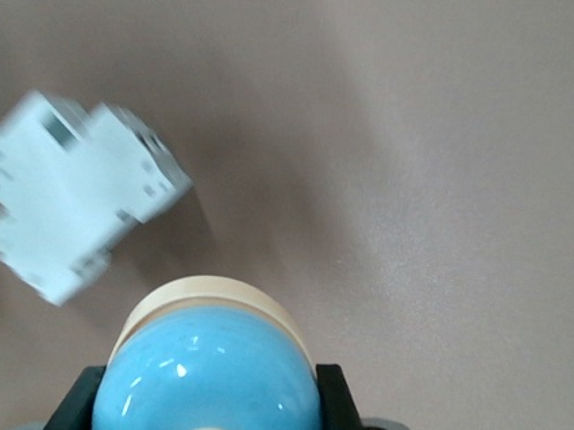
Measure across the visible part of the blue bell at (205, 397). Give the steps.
Physical size ≈ 5.5 cm
Edge pixels: (96, 397), (319, 397)
Apparent size = 319 - 96 = 223 px
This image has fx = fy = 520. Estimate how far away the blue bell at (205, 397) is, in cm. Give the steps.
Depth = focal length × physical size / apparent size = 520 × 5.5 / 223 = 12.8 cm
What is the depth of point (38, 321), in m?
0.25
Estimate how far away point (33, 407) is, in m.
0.26
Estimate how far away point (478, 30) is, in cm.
22.1
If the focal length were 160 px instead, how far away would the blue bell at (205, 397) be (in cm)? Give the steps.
Depth = focal length × physical size / apparent size = 160 × 5.5 / 223 = 3.9 cm
